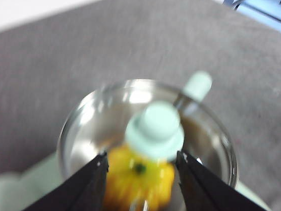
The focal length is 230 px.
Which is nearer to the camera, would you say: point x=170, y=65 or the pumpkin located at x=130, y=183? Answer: pumpkin located at x=130, y=183
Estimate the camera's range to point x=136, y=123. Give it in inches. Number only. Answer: 7.4
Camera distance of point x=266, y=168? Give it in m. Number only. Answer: 0.371
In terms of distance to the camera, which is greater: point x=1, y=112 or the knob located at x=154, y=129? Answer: point x=1, y=112
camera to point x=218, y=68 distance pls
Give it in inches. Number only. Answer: 20.4
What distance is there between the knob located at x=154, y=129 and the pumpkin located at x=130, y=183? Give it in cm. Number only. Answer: 6.5
